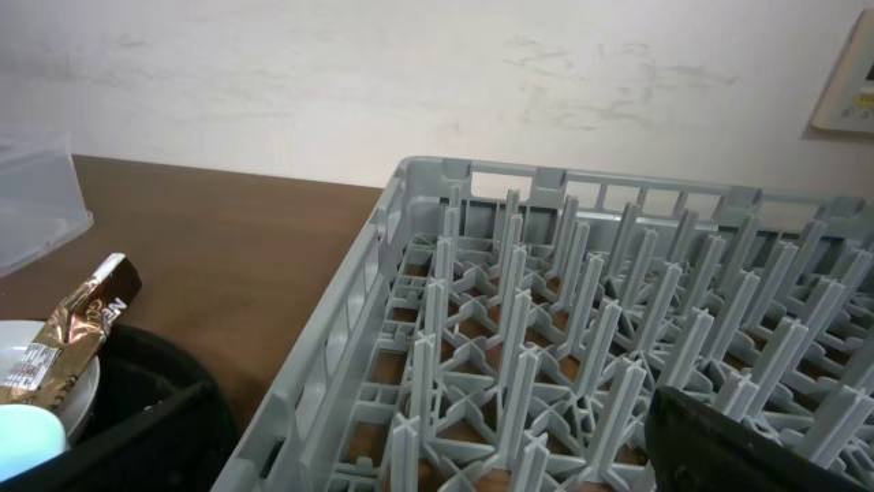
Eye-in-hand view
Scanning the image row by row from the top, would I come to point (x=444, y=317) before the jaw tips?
yes
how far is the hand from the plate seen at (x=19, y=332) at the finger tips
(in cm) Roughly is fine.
approximately 37 cm
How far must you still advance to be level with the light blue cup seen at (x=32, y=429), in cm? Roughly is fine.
approximately 6 cm
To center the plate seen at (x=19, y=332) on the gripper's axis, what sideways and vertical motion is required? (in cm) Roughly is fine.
left by 30 cm, down by 12 cm
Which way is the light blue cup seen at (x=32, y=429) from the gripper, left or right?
left
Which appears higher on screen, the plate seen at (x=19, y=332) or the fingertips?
the plate seen at (x=19, y=332)
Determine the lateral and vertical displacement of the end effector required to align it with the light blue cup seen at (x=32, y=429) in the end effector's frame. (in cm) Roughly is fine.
left by 17 cm, down by 8 cm
